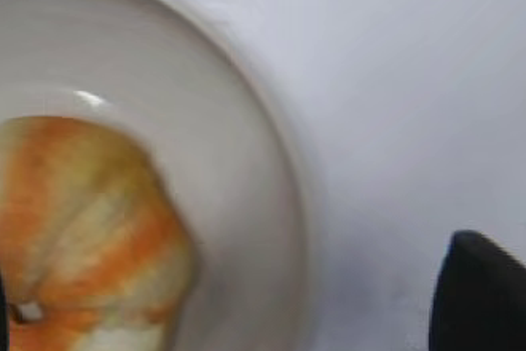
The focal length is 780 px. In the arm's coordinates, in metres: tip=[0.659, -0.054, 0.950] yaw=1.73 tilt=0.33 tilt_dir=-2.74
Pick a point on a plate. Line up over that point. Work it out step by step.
Plate: pixel (243, 152)
Spot straight below the gripper: (252, 161)
Error right in the image ≈ -0.003 m
Error up in the image ≈ 0.004 m
Image right, in the arm's axes = (cos(yaw), sin(yaw)) = (cos(1.73), sin(1.73)) = (-0.159, 0.987)
Image up, in the arm's axes = (-sin(yaw), cos(yaw)) = (-0.987, -0.159)
Move = error right × image right + error up × image up = -0.003 × (-0.159, 0.987) + 0.004 × (-0.987, -0.159) = (-0.003, -0.004) m
Target = tip + move = (0.659, -0.054) + (-0.003, -0.004) = (0.656, -0.058) m
Distance to move = √((-0.003)² + (-0.004)²) = 0.005 m
Lined up before moving (within 0.02 m)? 0.005 < 0.02, so yes
